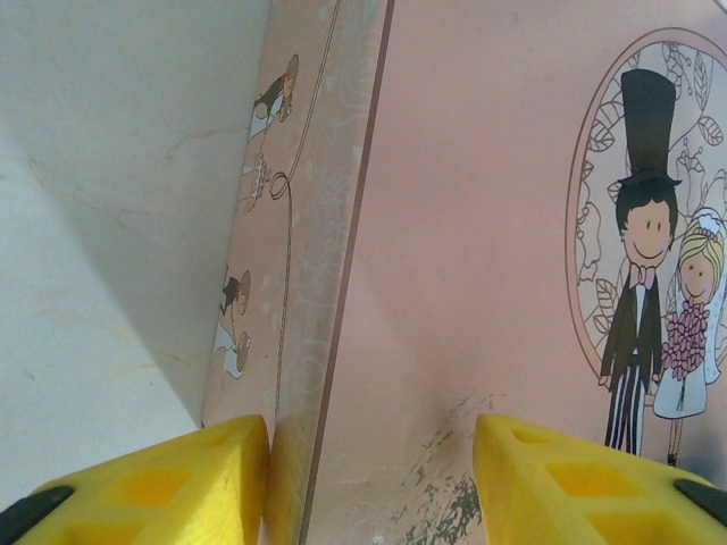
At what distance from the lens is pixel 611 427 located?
0.391 feet

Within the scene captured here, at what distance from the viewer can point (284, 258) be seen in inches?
3.81

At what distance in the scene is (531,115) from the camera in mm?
97

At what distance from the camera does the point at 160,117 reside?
5.44 inches

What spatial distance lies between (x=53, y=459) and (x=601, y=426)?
0.155 metres

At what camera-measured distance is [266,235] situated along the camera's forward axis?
111mm

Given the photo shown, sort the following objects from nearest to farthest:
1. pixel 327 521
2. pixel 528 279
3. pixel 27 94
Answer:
pixel 327 521 → pixel 528 279 → pixel 27 94

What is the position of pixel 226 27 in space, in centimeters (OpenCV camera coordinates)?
(-4.5, -8.1, 14.6)

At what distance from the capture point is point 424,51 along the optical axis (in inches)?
3.24

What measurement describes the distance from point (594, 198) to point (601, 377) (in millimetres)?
46

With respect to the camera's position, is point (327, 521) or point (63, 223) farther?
point (63, 223)

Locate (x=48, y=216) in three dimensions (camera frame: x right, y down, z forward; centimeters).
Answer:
(-8.9, -1.6, 12.5)

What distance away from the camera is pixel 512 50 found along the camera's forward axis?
0.093 meters

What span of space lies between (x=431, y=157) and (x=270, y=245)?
0.044 m

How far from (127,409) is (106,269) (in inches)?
1.73

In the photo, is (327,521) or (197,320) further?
(197,320)

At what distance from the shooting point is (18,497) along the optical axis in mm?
126

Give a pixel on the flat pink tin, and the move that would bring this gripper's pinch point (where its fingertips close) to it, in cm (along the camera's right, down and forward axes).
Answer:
(477,228), offset (2.2, -4.4, -0.2)
